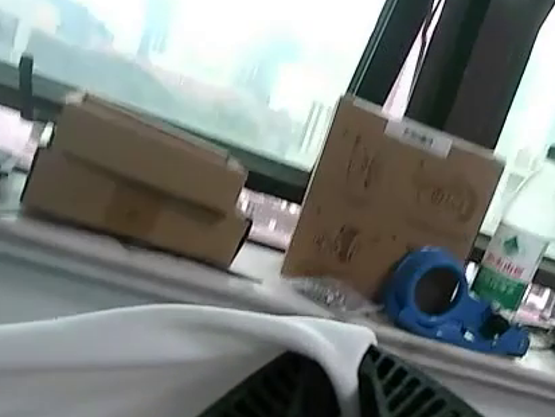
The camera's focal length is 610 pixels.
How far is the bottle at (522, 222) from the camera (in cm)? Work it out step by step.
Physical size ≈ 5.7 cm
Edges: (504, 213), (554, 239)
Size in pixels = √((554 − 504)² + (239 − 213)²) = 56 px
Depth = focal length × physical size ÷ size in pixels = 610 × 5.7 ÷ 56 = 62.1 cm
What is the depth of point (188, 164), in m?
0.470
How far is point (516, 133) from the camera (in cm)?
78.5
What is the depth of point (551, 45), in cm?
76.2
